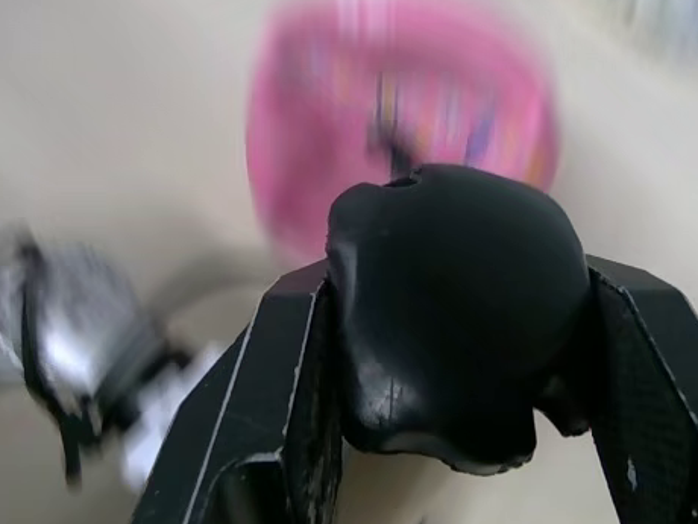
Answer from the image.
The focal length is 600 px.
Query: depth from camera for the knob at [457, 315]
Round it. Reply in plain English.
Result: Somewhere near 7 cm.
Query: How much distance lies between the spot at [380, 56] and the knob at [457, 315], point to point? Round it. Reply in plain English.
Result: Approximately 29 cm.
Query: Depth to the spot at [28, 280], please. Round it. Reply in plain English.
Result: Approximately 28 cm.
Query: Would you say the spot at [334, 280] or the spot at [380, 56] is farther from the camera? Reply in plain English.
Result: The spot at [380, 56] lies farther out.
